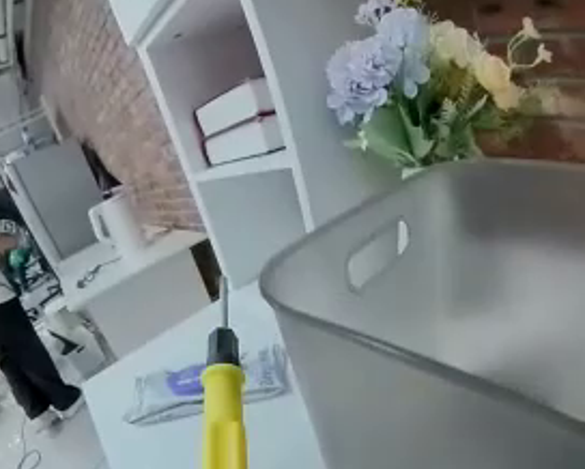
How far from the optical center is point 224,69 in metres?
0.615

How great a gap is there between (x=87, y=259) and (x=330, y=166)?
5.406 feet

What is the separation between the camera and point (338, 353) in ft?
0.337

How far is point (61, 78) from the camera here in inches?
77.98

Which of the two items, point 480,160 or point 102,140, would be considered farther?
point 102,140

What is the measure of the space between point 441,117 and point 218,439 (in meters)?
0.373

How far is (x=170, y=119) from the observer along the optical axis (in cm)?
55.9

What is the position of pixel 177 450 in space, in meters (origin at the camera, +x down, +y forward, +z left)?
(0.251, 0.309, 0.131)

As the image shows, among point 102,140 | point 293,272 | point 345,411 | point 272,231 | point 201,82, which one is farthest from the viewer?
point 102,140

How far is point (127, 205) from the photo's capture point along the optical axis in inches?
52.09

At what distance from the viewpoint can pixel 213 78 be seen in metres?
0.602

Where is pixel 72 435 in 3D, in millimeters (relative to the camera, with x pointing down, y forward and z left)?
(1020, 1246, 1167)

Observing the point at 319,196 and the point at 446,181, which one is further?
the point at 319,196

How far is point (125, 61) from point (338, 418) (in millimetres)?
1545

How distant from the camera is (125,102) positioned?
1.417 metres

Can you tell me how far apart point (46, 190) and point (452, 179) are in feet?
8.382

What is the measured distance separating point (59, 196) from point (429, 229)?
2.535 m

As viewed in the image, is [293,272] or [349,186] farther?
[349,186]

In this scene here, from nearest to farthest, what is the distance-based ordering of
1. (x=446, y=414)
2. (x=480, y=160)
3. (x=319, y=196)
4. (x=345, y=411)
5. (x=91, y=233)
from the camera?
(x=446, y=414)
(x=345, y=411)
(x=480, y=160)
(x=319, y=196)
(x=91, y=233)

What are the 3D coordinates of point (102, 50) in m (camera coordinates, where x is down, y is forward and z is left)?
(-0.908, 1.349, 0.812)

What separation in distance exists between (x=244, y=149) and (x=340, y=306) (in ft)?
1.220

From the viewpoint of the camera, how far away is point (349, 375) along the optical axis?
0.103m

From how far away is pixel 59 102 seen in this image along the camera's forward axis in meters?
2.283
